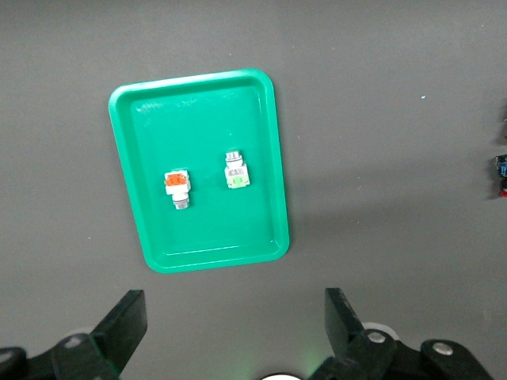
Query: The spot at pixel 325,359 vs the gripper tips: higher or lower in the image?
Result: lower
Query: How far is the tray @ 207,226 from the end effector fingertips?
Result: 41.2 cm
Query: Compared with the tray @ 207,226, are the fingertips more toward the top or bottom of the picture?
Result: bottom
